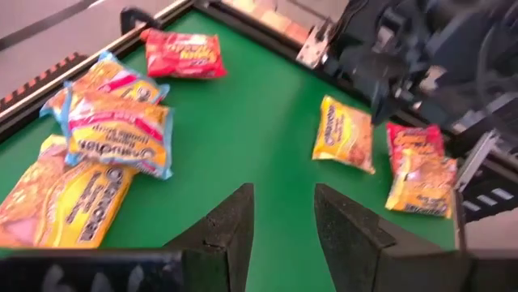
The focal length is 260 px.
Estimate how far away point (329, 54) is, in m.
0.607
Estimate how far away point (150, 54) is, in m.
0.472
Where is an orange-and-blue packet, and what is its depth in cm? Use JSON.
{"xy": [105, 133], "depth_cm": 32.7}
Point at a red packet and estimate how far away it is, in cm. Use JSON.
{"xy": [182, 55], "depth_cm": 48.2}
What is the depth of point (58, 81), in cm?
40.7
